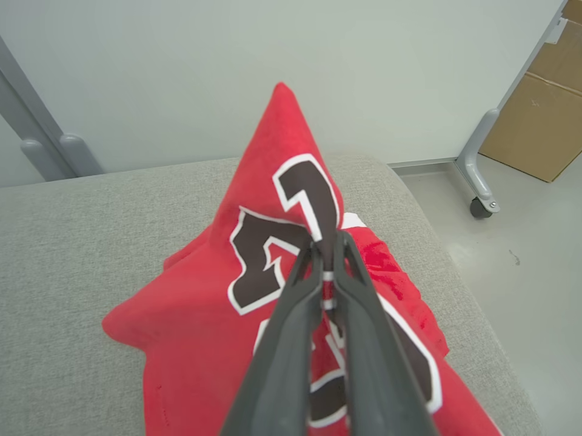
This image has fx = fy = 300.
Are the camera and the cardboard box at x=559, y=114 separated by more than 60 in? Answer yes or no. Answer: No
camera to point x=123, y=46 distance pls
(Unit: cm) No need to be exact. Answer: 48
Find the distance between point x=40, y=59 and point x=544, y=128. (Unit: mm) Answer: 1188
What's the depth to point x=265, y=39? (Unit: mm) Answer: 503
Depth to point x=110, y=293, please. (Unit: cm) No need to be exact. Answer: 27
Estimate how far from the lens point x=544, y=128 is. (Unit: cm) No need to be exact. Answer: 82
